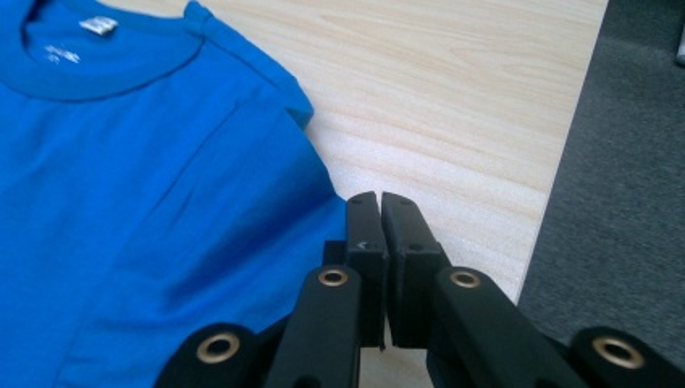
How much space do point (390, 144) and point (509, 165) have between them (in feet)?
0.15

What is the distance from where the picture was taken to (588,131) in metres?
1.02

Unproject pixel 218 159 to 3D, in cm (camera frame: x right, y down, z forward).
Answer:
(-4.7, -1.3, 13.3)

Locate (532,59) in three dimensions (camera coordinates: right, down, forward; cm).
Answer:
(8.9, -6.3, 16.3)

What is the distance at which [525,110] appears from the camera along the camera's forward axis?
146mm

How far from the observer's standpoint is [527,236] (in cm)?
11.5

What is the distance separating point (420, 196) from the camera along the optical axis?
0.411 ft

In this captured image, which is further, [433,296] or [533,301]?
[533,301]

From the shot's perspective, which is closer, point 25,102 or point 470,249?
point 470,249

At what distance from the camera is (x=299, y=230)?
11.5 centimetres

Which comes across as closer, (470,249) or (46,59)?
(470,249)

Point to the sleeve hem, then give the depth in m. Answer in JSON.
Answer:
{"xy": [319, 173], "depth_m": 0.111}

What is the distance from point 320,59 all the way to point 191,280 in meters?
0.12

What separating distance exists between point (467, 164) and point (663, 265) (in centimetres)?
97.2

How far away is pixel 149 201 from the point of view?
0.421ft

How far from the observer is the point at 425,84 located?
0.16 m

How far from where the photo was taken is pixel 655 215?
86.4 centimetres

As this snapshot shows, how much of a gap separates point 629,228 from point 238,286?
3.422ft
